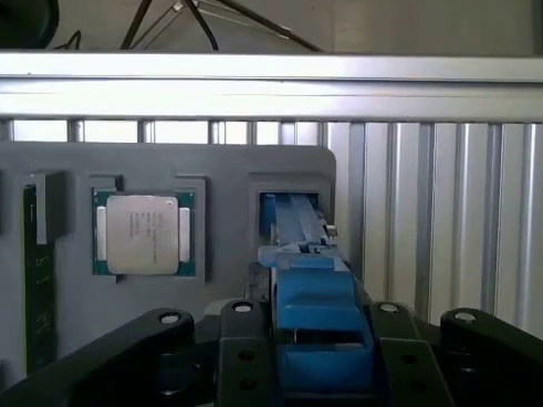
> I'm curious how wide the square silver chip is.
0.038 m.
